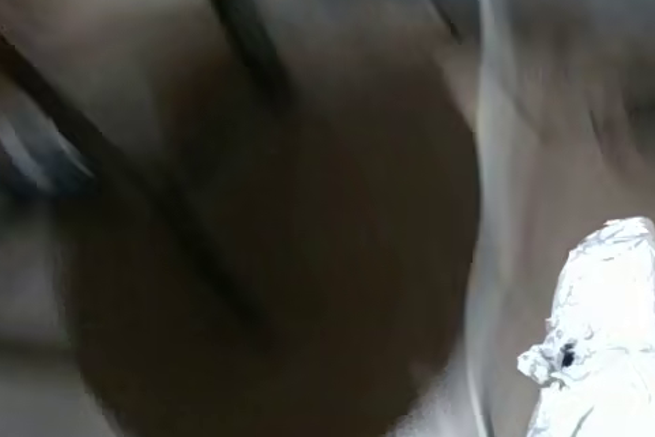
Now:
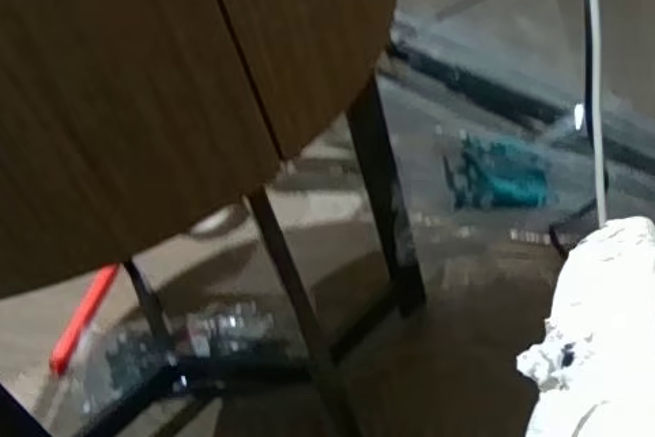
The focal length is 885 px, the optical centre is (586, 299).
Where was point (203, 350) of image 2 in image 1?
[35, 176]
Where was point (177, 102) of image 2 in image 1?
out of view
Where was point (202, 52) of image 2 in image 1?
out of view
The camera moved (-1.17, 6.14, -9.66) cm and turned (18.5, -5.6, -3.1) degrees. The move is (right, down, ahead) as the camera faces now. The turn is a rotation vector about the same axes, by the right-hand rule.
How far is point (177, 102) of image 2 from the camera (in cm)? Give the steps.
Same point in image 1: out of view, so can't triangulate
Estimated depth ≈ 35.9 cm
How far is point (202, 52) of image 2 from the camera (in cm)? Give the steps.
Same point in image 1: out of view, so can't triangulate
Estimated depth ≈ 35.5 cm
